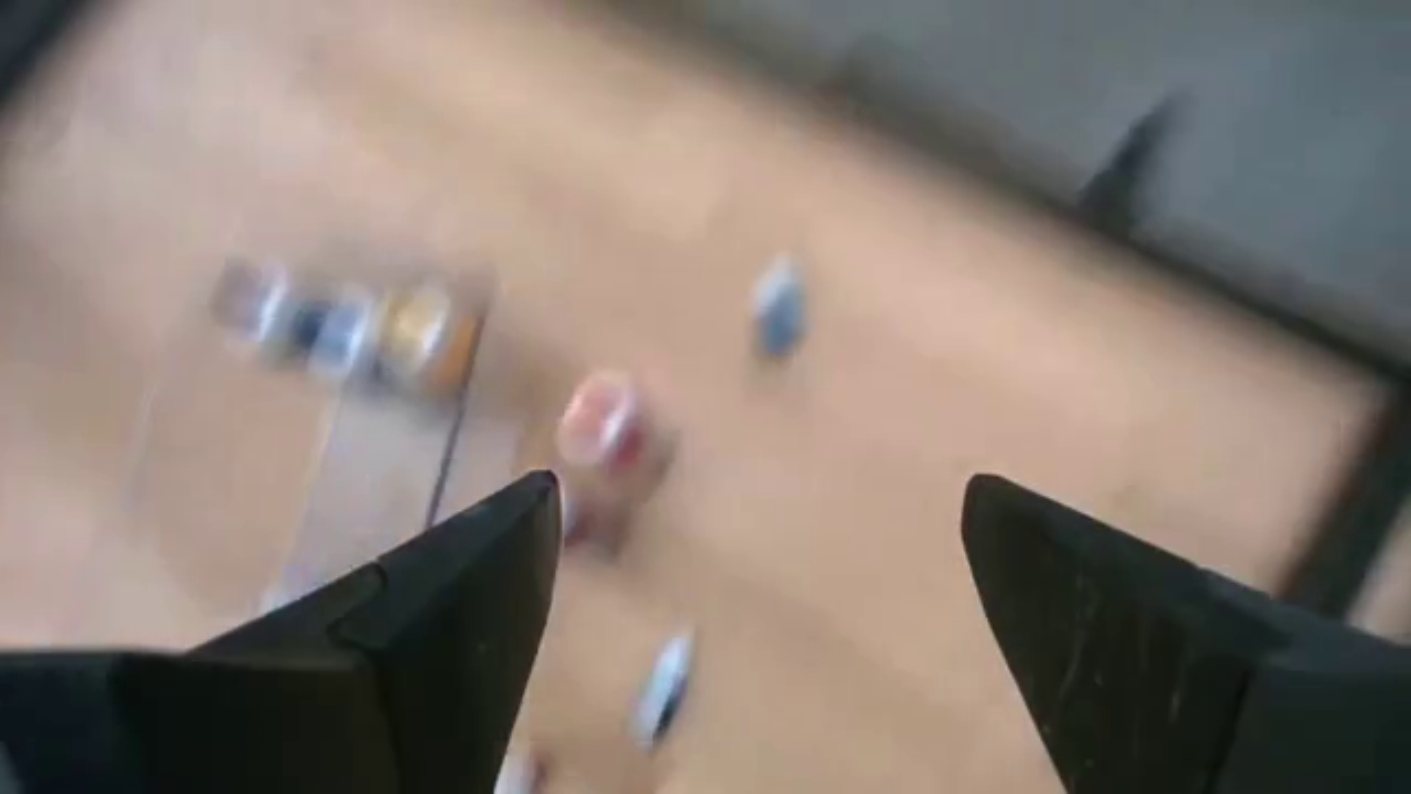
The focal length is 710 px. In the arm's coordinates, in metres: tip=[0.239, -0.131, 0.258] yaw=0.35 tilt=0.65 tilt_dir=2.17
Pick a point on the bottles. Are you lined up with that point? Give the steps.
Bottles: pixel (600, 424)
Spot straight below the gripper: (819, 564)
Error right in the picture ≈ -0.093 m
Error up in the picture ≈ 0.060 m
Picture right, in the arm's axes = (cos(yaw), sin(yaw)) = (cos(0.35), sin(0.35)) = (0.939, 0.343)
Picture up, in the arm's axes = (-sin(yaw), cos(yaw)) = (-0.343, 0.939)
Move = error right * picture right + error up * picture up = -0.093 * (0.939, 0.343) + 0.060 * (-0.343, 0.939) = (-0.108, 0.024) m
New position = tip + move = (0.239, -0.131) + (-0.108, 0.024) = (0.131, -0.107) m
Length of the move = sqrt((-0.108)^2 + 0.024^2) = 0.111 m
Lined up (within 0.02 m)? 0.111 >= 0.02, so no
